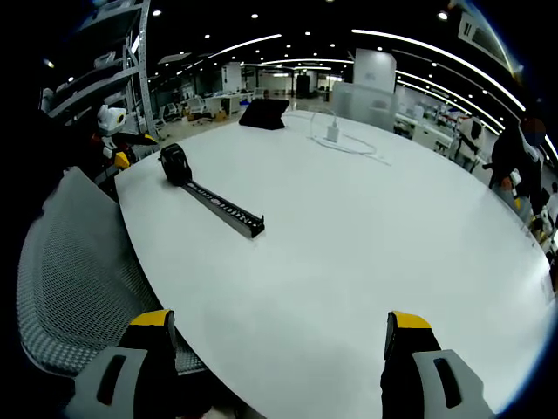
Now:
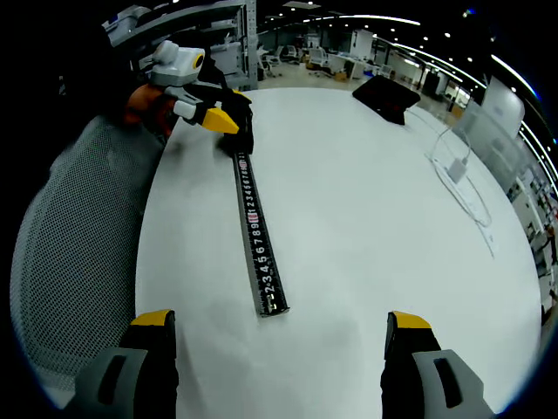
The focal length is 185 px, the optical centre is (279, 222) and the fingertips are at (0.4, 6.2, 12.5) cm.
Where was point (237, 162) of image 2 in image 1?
[187, 186]
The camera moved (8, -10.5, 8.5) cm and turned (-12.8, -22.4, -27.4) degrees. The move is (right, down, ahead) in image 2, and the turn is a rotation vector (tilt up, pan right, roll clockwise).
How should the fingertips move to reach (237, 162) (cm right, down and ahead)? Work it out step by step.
Same point in image 1: (187, 186)
Lens distortion: too large to triangulate
Depth by eye ≈ 24.5 cm
Right of the camera ≈ -5.9 cm
Down from the camera ≈ -8.3 cm
From the fingertips = (right, down, depth) - fingertips = (-5.9, -8.3, 24.5) - (0.4, 6.2, 12.5) = (-6.3, -14.5, 12.0) cm
Between the fingers? no
